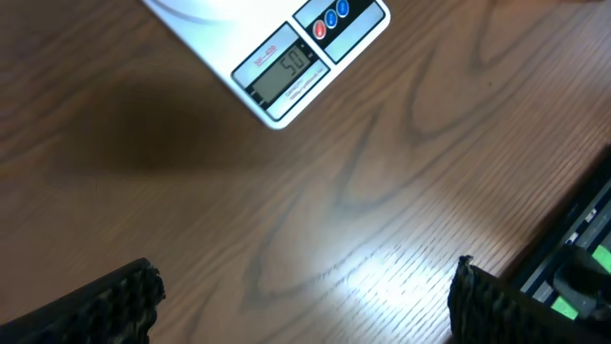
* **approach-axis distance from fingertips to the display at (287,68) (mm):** 205
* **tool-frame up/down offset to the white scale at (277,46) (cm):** up by 5.3
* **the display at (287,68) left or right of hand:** left
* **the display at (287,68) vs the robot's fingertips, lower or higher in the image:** higher
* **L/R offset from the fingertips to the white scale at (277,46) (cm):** left by 2.6
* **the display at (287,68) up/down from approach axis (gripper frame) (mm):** up by 35
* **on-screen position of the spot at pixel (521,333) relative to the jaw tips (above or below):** below
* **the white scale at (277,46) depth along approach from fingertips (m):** 0.210
